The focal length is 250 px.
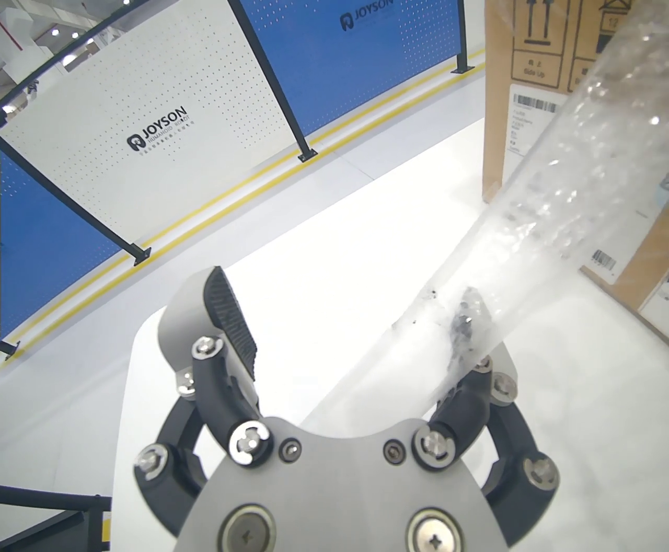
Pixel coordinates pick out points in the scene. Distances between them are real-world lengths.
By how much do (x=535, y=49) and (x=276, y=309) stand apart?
25.4 cm

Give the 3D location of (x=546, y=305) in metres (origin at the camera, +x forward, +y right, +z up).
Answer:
(0.157, 0.134, -0.019)

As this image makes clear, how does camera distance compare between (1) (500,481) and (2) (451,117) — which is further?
(2) (451,117)

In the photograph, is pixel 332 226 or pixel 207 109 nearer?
pixel 332 226

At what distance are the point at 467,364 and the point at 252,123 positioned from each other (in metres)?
1.975

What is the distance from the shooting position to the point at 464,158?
0.277m

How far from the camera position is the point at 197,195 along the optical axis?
173.5cm

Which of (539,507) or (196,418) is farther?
(196,418)

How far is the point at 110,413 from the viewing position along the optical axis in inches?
39.78

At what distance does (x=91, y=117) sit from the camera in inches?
47.81

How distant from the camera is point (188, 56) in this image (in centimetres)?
130.0

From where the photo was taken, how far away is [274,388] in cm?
19.5

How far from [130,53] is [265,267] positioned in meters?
1.722

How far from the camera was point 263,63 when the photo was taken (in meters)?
1.446

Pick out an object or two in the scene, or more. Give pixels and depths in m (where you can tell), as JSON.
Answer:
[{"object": "tape", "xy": [533, 220]}, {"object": "box", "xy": [549, 78], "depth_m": 0.118}]

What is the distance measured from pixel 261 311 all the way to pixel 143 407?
142 millimetres

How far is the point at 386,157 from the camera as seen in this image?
4.945ft

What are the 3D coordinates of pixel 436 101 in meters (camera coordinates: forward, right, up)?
(1.752, 0.689, 1.266)
